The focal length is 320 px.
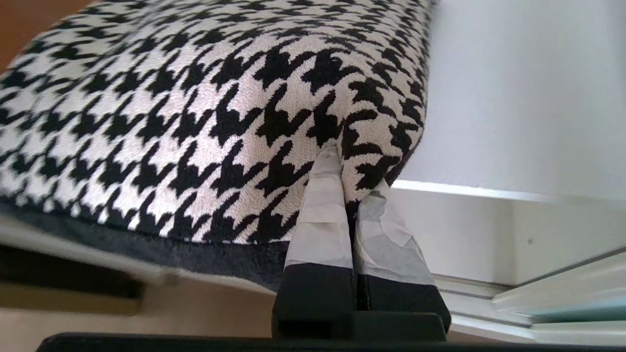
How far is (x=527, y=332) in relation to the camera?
1.952 ft

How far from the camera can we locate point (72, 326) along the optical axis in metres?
0.855

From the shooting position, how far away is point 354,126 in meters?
0.142

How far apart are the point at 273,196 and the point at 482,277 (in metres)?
0.632

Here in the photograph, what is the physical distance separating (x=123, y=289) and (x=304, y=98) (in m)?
0.869

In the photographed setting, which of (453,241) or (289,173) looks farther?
(453,241)

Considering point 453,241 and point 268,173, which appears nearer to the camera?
point 268,173

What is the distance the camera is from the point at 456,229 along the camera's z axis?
68.8 centimetres

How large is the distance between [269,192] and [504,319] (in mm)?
656

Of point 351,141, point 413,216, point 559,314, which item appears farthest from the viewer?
point 413,216

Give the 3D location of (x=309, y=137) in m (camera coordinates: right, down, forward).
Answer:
(-0.002, -0.020, 0.163)

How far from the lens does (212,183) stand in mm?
169

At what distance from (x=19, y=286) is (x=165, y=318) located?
32.9cm

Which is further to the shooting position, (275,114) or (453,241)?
(453,241)

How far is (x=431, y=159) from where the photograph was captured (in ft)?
0.926

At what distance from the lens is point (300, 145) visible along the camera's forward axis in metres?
0.164

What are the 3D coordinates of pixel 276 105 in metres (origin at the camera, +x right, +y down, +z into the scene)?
(-0.019, -0.038, 0.167)

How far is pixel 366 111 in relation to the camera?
146mm

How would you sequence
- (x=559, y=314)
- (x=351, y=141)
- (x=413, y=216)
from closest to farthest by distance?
1. (x=351, y=141)
2. (x=559, y=314)
3. (x=413, y=216)

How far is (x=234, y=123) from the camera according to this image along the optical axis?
0.171 metres

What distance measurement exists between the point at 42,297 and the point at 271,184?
0.721 metres

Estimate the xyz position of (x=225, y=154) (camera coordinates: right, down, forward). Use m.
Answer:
(-0.047, -0.012, 0.170)

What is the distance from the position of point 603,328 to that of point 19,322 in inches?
52.34
